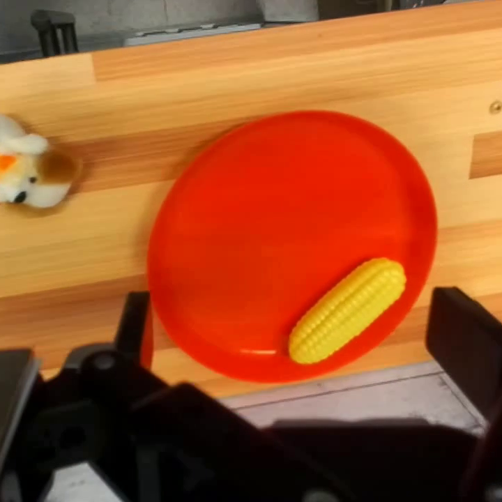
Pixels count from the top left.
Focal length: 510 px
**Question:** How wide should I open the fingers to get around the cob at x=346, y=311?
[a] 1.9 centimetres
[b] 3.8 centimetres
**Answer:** [b]

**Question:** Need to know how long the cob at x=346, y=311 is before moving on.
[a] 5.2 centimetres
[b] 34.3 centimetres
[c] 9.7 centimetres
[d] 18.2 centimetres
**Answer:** [c]

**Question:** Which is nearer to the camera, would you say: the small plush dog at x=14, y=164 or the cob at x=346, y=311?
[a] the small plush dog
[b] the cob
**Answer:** [a]

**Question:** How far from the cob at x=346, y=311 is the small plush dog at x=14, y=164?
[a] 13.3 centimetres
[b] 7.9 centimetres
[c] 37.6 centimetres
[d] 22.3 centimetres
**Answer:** [d]

